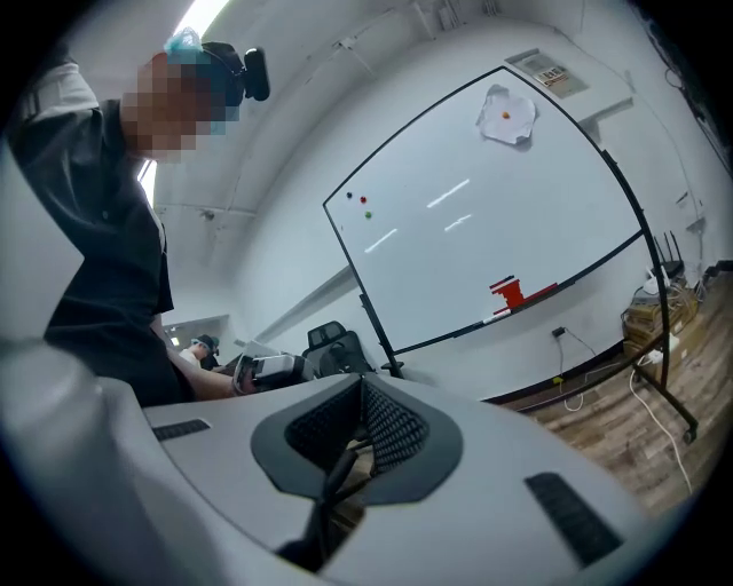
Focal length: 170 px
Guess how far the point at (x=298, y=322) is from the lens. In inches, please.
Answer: Roughly 79.2 inches.
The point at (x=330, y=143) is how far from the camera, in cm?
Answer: Roughly 137.0 centimeters.
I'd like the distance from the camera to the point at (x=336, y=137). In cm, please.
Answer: Roughly 133.2 centimeters.
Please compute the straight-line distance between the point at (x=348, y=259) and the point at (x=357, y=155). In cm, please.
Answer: Roughly 105.4 centimeters.
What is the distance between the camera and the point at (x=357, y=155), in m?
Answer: Roughly 1.240 meters.
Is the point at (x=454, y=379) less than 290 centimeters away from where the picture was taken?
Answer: Yes.
